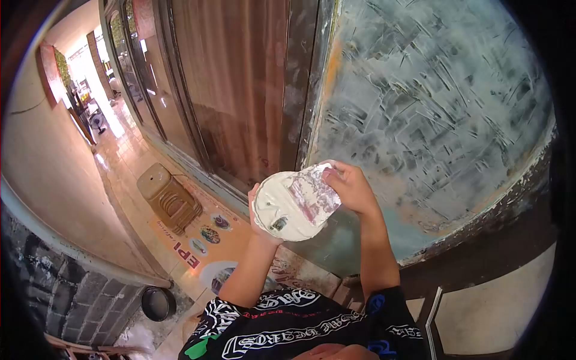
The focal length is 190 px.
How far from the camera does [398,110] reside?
0.32 meters

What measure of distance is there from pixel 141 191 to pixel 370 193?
57.75 inches

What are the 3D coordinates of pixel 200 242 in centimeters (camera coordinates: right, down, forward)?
(-72.8, 53.4, 149.2)

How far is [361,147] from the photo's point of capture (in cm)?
44.8

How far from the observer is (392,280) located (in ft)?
1.04

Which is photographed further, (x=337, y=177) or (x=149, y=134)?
(x=149, y=134)

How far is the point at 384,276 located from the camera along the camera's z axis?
325 millimetres

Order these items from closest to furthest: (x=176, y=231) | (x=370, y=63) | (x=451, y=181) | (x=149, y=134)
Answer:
1. (x=370, y=63)
2. (x=451, y=181)
3. (x=176, y=231)
4. (x=149, y=134)

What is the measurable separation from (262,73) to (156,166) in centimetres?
109.8

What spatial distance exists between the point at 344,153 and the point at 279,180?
22.3 cm

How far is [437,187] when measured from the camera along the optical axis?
36.1 cm

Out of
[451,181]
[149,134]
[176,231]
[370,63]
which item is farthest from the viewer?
[149,134]

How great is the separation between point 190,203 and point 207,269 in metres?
0.59

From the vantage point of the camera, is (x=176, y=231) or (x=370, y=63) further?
(x=176, y=231)

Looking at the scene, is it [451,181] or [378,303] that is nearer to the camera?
[378,303]

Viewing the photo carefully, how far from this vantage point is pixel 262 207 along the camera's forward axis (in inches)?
14.78

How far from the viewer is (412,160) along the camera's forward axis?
1.220 feet

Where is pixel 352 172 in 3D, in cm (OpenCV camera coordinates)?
(13.9, -2.0, 34.1)

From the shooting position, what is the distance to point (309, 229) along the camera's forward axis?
347 mm

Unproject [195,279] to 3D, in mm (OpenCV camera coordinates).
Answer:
(-739, 830, 1306)

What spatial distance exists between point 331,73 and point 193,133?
0.94m

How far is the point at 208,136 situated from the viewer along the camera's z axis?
1.25 meters

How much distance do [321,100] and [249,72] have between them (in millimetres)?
486
